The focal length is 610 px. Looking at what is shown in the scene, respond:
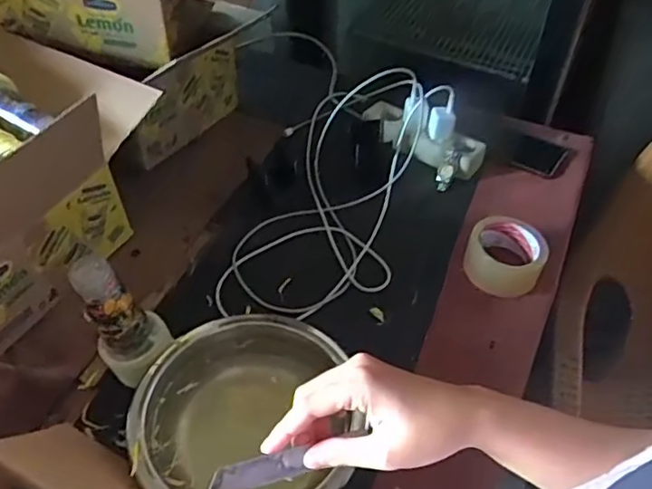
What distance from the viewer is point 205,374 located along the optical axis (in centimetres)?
65.7

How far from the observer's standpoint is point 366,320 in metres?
0.760

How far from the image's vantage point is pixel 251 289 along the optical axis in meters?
0.774

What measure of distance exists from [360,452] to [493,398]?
9.1cm

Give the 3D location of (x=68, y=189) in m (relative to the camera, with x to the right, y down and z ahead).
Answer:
(-0.298, -0.063, 0.703)

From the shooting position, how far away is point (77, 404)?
2.292 ft

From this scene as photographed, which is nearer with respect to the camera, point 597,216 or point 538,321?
point 538,321

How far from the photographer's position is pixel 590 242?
1.077 m

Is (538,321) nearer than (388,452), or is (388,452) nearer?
(388,452)

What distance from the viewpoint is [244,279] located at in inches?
30.93

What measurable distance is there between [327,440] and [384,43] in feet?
3.592

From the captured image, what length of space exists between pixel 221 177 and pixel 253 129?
3.98 inches

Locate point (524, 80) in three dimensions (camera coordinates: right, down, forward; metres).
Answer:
(0.408, -0.338, 1.247)

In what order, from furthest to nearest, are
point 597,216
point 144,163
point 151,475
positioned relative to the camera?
point 597,216 → point 144,163 → point 151,475

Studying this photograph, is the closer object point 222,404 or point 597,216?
point 222,404

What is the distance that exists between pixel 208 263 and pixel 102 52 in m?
0.365

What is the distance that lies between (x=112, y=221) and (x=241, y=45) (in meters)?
0.522

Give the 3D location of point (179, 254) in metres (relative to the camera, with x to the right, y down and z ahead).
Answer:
(-0.205, 0.015, 0.852)

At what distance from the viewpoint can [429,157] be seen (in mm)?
956

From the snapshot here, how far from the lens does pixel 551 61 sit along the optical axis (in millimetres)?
1210

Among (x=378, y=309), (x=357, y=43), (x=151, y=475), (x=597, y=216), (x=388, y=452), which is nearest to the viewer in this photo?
(x=388, y=452)

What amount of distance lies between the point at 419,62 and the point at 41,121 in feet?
2.951

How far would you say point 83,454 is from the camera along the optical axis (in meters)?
0.564
